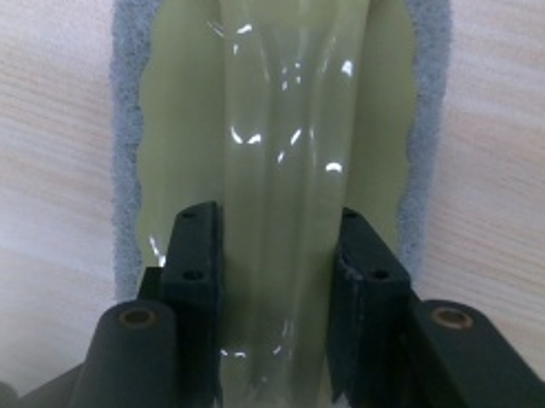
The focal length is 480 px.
nearest to cam (the glossy pale yellow-green plastic handle at x=285, y=115|the surface at x=38, y=5) = the glossy pale yellow-green plastic handle at x=285, y=115
sensor-to-surface at x=457, y=215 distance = 15 cm
the glossy pale yellow-green plastic handle at x=285, y=115 to the surface at x=109, y=281 straight line = 9 cm
the surface at x=109, y=281 depth value = 15 cm
the surface at x=539, y=309 observed depth = 16 cm
